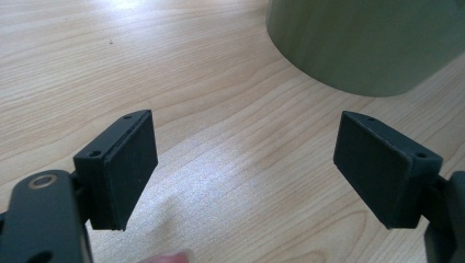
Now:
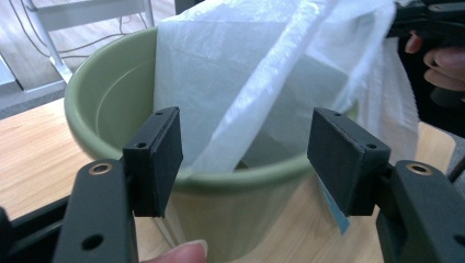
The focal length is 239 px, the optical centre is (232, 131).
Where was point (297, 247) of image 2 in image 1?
[463, 104]
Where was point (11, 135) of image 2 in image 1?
out of view
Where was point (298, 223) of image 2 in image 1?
[461, 81]
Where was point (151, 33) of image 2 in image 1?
out of view
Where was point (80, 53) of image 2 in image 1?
out of view
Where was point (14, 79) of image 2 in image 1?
out of view
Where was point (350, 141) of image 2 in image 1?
on the gripper
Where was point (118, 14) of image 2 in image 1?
out of view
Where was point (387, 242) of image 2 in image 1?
on the gripper
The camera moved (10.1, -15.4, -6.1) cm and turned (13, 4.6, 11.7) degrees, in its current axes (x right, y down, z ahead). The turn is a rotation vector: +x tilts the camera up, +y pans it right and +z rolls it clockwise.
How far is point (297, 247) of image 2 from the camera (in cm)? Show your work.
Match in image 1: (463, 104)
Lens distortion: small
Corrected for the turn = (463, 104) rotated by (-13, -4.6, -11.7) degrees = (421, 117)
Disparity in y = 117 − 247 = -130 px
Pixels from centre = 117 − 131 = -14 px
Depth = (focal length × move down − pixels from centre × move ahead) / disparity = (239 × (-15.4) − (-14) × (-6.1)) / (-130) = (-3680.6 − 85.4) / (-130) = -3766 / (-130) = 29.0 cm
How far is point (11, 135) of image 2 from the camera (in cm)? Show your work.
Match in image 1: out of view, so can't triangulate
Depth by eye ≈ 39.0 cm
